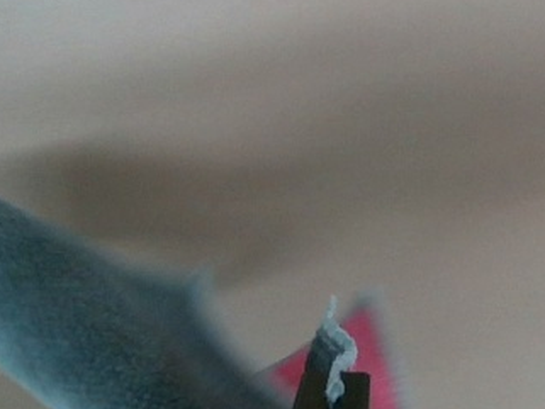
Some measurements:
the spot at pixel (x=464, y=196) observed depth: 52 cm.
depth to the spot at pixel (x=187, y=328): 22 cm.
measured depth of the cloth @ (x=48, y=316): 22 cm.
